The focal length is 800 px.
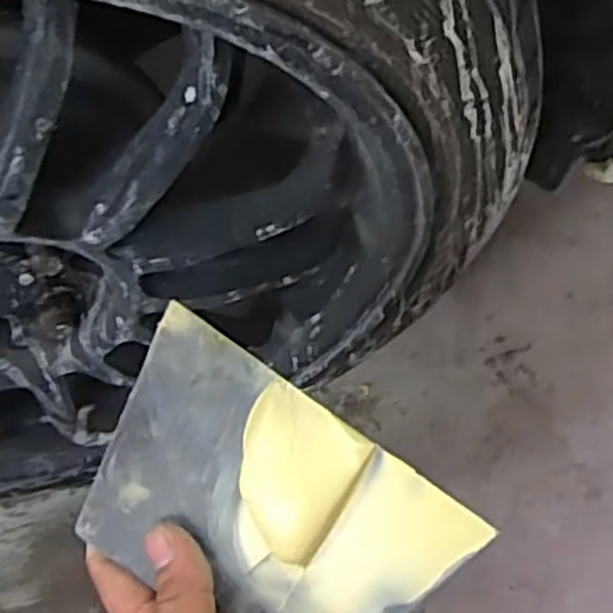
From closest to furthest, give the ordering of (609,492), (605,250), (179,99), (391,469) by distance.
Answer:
(391,469), (179,99), (609,492), (605,250)

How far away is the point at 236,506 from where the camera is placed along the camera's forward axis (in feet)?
1.00

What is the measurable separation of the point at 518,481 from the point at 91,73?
496 mm

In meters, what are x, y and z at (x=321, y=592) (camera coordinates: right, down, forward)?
(0.006, 0.109, 0.302)

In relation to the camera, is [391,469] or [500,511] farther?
[500,511]

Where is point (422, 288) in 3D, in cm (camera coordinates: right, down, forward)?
(7.2, -1.1, 49.9)

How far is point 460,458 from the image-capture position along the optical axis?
714 millimetres

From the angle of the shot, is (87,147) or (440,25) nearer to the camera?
(440,25)

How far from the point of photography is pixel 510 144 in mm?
390

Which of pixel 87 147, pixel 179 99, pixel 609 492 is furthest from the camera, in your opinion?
pixel 609 492

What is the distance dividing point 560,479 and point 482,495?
0.228 feet

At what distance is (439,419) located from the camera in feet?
2.37

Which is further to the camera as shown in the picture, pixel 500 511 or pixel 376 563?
pixel 500 511

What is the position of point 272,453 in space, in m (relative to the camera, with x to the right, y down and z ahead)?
(-0.012, 0.054, 0.297)

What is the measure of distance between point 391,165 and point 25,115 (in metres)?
0.16

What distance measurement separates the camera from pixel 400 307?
0.52m

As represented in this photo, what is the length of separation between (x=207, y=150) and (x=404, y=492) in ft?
1.14

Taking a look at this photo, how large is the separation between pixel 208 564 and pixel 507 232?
56.0cm

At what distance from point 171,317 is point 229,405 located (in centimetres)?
4.0

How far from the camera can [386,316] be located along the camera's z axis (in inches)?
20.51

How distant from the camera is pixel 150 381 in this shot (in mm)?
310

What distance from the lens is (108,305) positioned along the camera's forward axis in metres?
0.46

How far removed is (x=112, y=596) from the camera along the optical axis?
1.018ft
